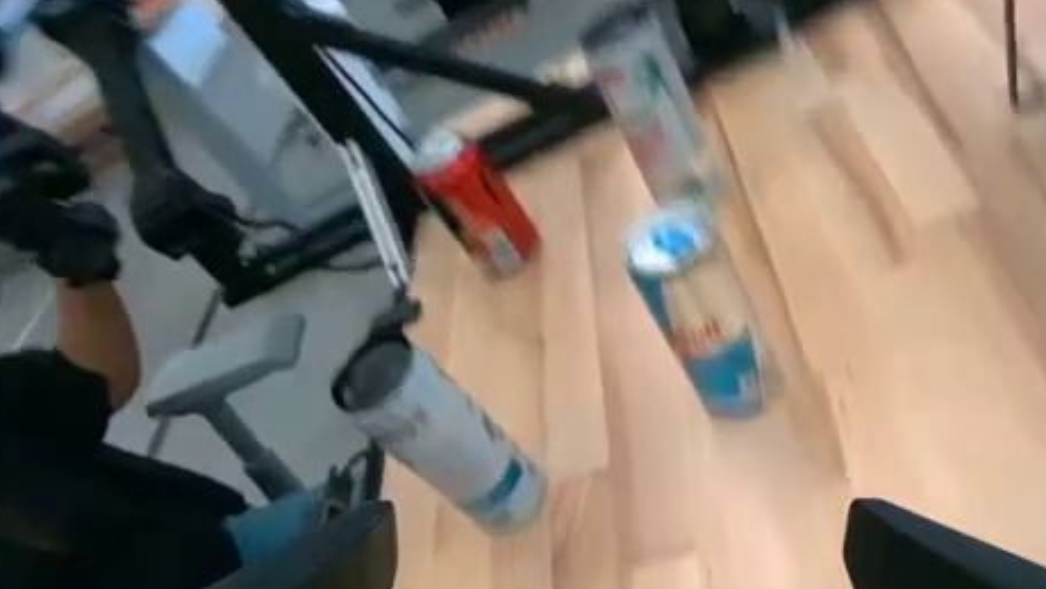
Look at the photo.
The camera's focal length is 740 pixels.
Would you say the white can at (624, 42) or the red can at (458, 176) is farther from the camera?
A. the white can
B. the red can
B
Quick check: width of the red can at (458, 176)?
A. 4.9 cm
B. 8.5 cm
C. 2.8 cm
A
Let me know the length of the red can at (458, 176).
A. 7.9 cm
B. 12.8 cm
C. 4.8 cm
B
